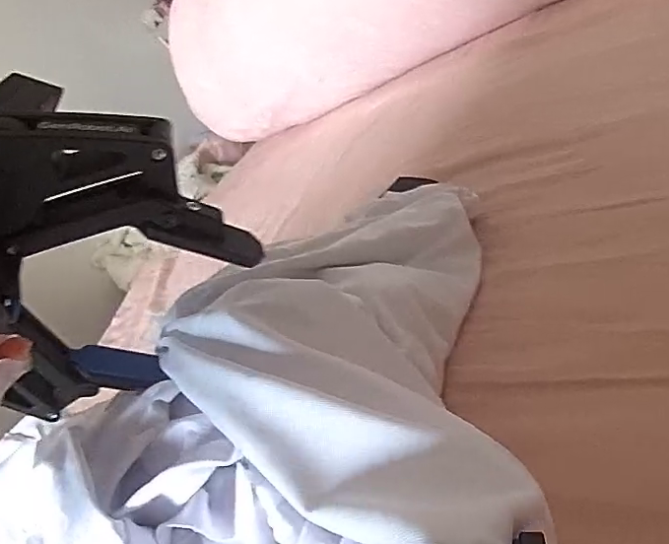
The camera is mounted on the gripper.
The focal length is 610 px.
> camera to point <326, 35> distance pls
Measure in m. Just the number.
0.846
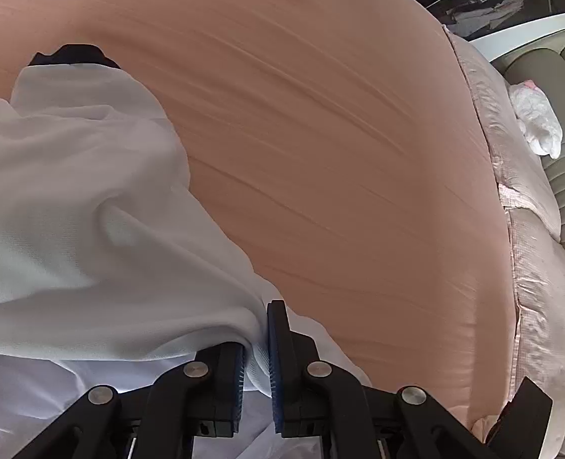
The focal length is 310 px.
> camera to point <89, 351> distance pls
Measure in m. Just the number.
0.095
